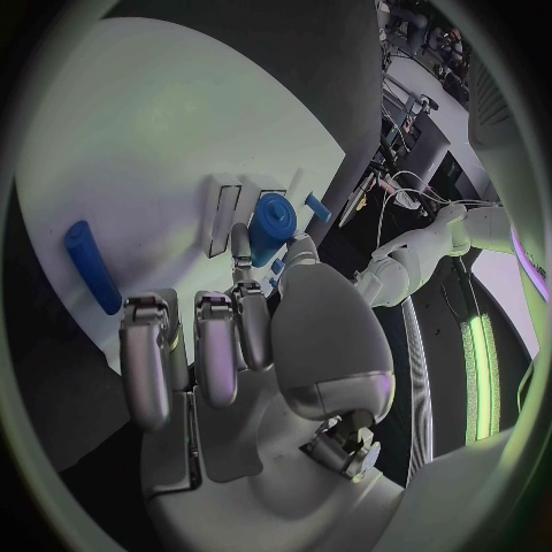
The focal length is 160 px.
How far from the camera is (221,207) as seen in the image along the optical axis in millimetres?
100

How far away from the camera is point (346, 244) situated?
2.411 meters

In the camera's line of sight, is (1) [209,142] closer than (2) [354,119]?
Yes

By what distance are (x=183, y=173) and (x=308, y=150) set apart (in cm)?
14.1

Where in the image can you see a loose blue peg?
(91, 266)

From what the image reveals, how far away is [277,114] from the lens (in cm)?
9.4

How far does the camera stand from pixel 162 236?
88 millimetres

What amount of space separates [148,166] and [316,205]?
20.8cm

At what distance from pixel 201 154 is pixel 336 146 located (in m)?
0.215

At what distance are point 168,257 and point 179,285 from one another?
36mm

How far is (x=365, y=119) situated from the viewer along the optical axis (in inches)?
8.41

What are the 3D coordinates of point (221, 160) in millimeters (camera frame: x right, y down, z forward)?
(-33, -61, 89)

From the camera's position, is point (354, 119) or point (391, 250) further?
point (391, 250)

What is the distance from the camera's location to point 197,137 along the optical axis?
67 mm

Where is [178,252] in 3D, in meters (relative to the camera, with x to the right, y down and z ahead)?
(-0.073, -0.014, 0.109)

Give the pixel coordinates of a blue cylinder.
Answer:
(271, 227)

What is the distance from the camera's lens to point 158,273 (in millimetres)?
102

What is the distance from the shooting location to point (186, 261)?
0.122m

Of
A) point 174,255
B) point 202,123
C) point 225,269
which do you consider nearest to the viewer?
point 202,123
